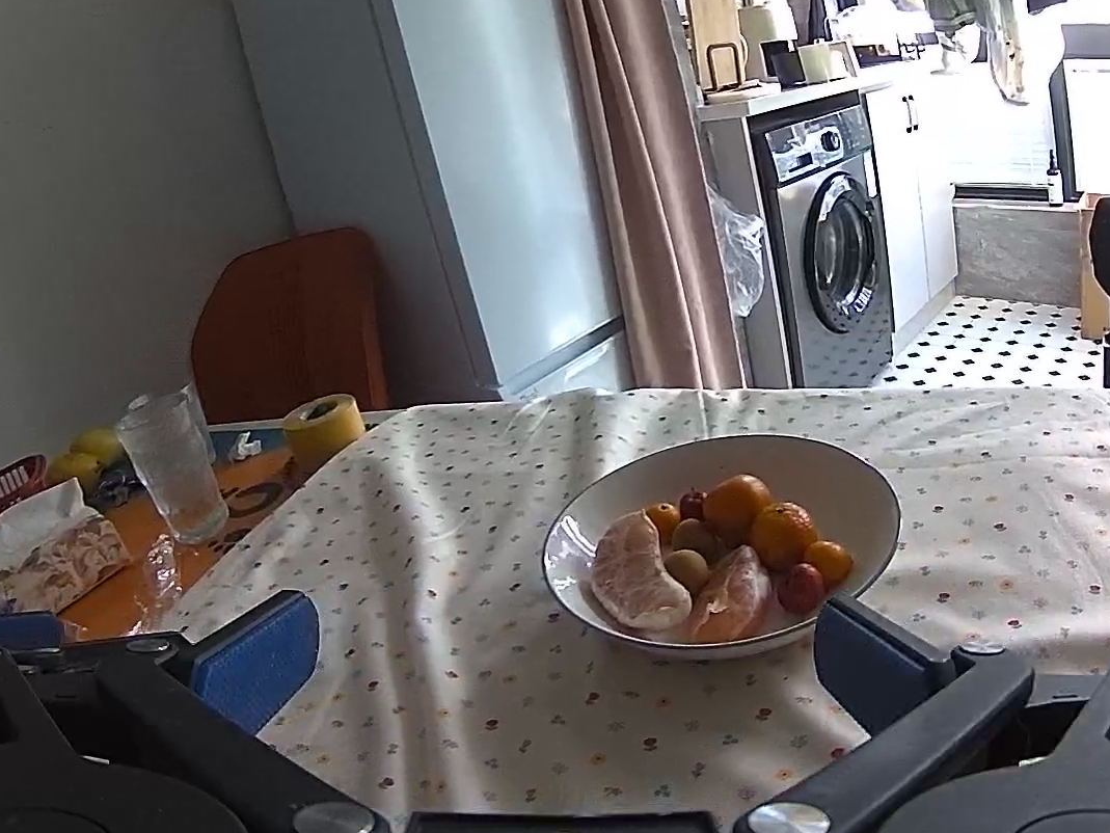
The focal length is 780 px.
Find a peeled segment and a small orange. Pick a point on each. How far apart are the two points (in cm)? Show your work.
Peeled segment: pixel (634, 588), depth ~ 41.2 cm
Small orange: pixel (785, 527), depth ~ 41.6 cm
Offset in the image plane ~ 9.0 cm
Depth offset = 41.6 - 41.2 = 0.4 cm
Straight-line distance = sqrt(offset in the image plane**2 + depth offset**2) = sqrt(9.0**2 + 0.4**2) = 9.0 cm
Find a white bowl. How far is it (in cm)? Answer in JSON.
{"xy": [842, 489], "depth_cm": 44.7}
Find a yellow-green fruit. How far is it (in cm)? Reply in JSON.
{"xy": [99, 442], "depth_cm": 88.4}
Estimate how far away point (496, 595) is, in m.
0.48
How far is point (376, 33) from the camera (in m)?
1.08
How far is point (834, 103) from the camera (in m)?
1.91
